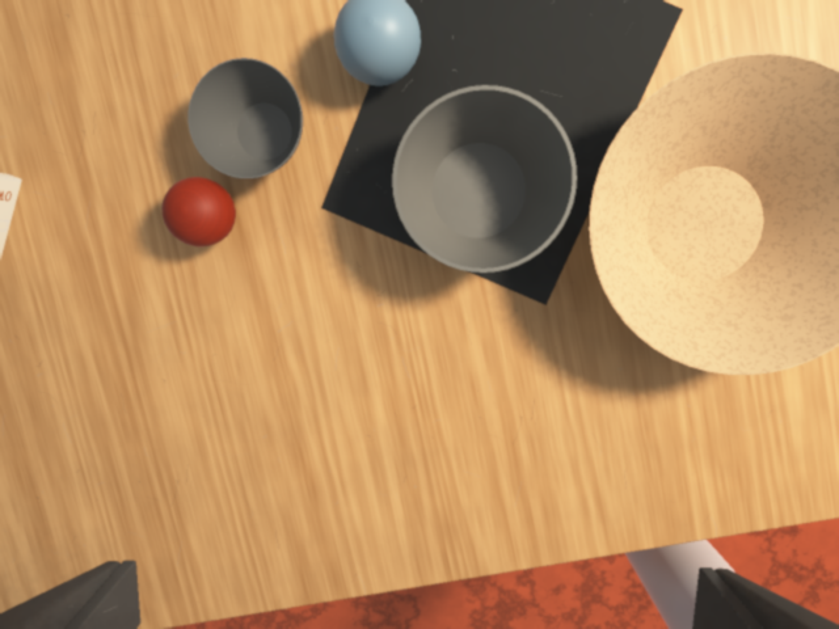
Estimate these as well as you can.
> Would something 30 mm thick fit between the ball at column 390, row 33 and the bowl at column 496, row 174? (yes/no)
Yes
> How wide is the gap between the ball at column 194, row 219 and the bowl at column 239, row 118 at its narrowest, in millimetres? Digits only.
14
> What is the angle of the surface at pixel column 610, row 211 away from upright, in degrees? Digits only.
42
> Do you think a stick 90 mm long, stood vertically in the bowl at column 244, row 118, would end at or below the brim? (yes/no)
No
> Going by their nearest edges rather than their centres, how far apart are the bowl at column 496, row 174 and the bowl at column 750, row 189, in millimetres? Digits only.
12
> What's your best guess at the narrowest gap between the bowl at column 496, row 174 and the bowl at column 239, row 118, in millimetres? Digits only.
81
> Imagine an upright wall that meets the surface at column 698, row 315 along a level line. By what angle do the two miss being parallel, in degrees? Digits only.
43
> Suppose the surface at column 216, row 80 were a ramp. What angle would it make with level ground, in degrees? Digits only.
72
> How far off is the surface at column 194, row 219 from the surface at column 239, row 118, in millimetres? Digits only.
103
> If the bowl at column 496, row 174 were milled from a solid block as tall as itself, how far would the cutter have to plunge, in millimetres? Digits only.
66
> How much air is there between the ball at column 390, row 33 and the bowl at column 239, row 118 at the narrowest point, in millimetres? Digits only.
42
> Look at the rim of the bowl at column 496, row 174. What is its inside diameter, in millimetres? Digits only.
126
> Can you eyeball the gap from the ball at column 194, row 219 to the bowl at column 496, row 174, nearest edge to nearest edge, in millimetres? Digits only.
141
